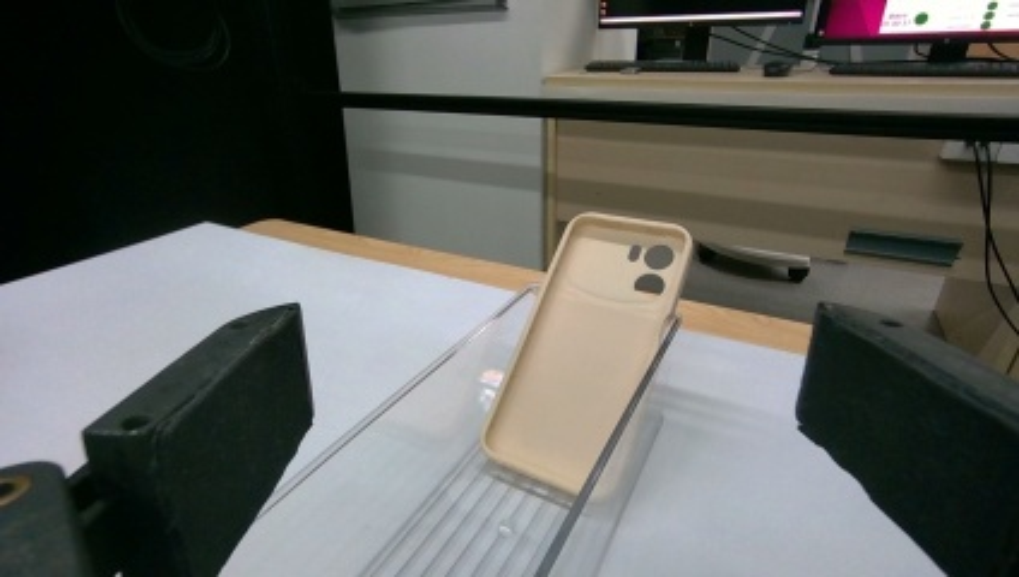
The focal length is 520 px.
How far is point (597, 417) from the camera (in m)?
0.283
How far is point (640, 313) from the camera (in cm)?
30.6
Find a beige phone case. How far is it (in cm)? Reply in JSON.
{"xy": [604, 313], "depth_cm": 31.3}
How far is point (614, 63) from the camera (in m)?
1.551
